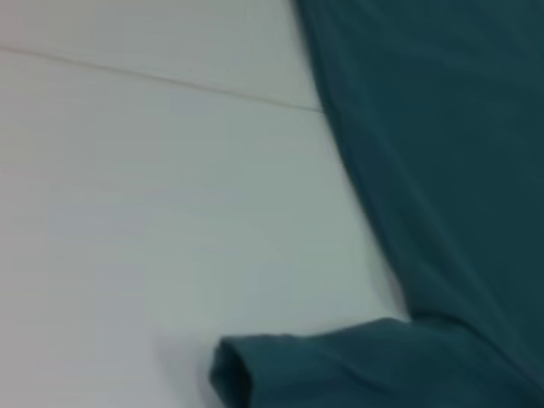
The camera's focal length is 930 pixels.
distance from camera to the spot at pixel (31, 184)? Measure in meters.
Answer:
0.288 meters.
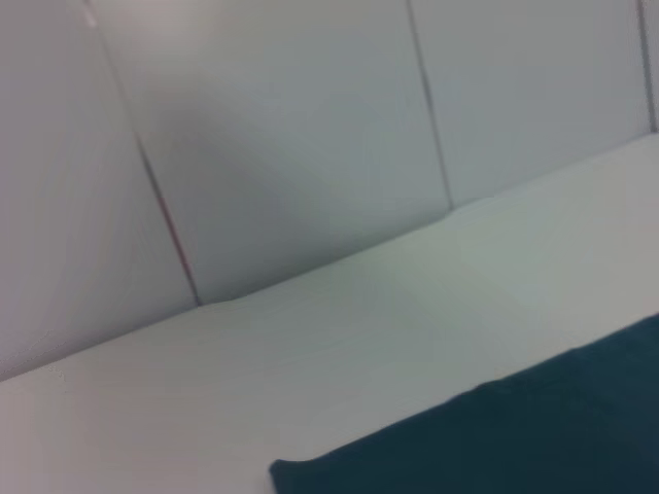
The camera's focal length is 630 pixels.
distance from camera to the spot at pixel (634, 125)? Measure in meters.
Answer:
1.019 meters.
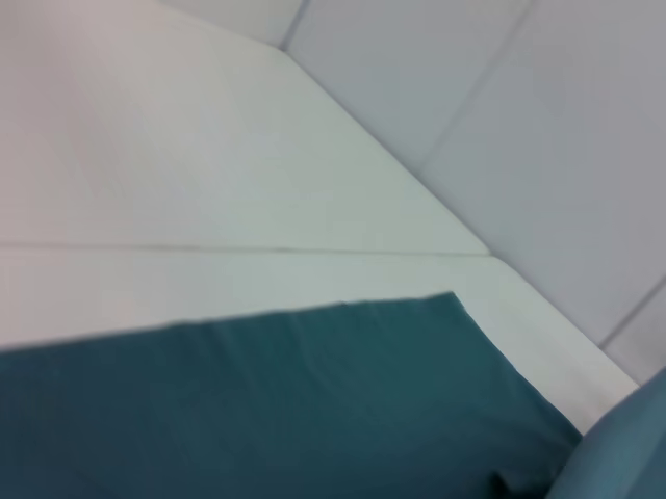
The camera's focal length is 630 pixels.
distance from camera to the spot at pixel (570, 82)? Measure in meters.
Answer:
0.907 meters.
